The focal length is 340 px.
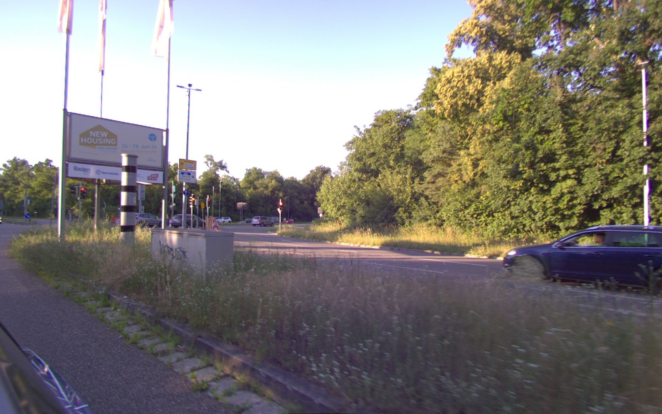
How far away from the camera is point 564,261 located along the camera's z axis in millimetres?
8453

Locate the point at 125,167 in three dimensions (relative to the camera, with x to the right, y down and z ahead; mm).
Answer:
(-6194, -1139, 10642)

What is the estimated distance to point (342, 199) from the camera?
35.9 meters

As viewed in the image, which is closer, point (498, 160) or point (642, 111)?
point (642, 111)

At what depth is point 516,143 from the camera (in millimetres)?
19631

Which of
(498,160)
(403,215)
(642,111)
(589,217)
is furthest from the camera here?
(403,215)

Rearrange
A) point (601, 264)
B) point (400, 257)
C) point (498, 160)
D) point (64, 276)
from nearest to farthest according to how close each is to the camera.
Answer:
point (64, 276) → point (601, 264) → point (400, 257) → point (498, 160)

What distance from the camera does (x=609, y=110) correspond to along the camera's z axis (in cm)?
1696

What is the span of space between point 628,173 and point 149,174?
21017 millimetres

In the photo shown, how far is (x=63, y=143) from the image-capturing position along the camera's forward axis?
11144 mm

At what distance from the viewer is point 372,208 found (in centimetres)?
3066

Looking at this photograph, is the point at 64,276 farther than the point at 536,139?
No

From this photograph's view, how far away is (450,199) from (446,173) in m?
4.03

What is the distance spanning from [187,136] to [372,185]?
764 inches

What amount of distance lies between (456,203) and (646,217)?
9902 millimetres

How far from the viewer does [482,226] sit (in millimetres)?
22923

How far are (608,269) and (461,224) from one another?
16.3 metres

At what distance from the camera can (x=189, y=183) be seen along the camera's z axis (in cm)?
3481

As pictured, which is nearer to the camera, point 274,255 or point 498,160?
point 274,255

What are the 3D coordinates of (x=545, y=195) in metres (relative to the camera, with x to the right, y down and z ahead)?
(11.79, -0.56, 18.48)

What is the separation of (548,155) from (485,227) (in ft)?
19.7

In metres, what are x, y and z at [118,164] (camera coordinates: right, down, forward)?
(-7.42, -1.44, 12.32)

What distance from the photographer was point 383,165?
113ft
